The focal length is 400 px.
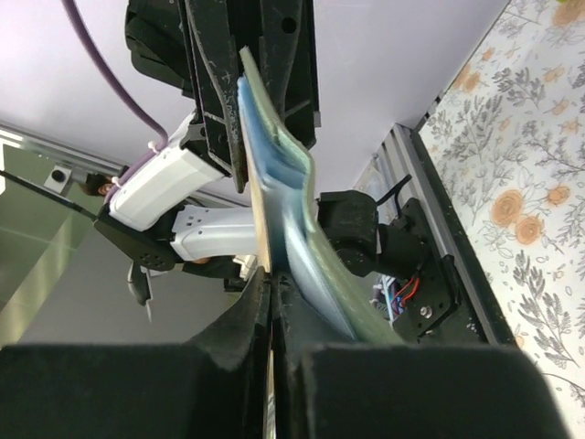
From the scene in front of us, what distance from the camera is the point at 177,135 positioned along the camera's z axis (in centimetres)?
39.0

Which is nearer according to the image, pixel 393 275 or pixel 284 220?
pixel 284 220

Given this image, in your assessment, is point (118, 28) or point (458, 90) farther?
point (118, 28)

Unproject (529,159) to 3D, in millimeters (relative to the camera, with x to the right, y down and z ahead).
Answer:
(237, -60, 406)

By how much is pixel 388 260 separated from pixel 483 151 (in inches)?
6.72

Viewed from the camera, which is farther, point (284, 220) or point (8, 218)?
point (8, 218)

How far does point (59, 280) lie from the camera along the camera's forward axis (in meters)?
2.23

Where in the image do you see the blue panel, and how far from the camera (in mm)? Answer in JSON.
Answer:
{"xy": [278, 182], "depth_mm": 126}

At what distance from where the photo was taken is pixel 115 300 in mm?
2259

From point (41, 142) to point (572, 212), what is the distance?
852 millimetres

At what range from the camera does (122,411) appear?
0.097 feet

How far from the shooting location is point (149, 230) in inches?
19.73

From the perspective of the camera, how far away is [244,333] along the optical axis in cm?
8.2

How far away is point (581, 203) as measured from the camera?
0.34 metres

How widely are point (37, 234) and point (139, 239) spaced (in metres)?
3.42

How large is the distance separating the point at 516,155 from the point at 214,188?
547 millimetres

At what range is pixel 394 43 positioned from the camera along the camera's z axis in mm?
644

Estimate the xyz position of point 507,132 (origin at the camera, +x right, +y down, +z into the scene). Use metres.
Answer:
(0.239, -0.097, 0.449)
